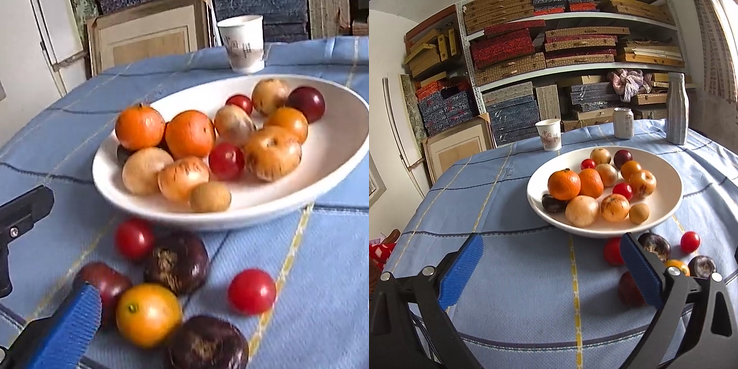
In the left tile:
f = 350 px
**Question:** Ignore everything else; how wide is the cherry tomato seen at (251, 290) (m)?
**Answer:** 0.027 m or so.

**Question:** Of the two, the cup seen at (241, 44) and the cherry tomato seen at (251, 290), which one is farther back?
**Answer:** It would be the cup.

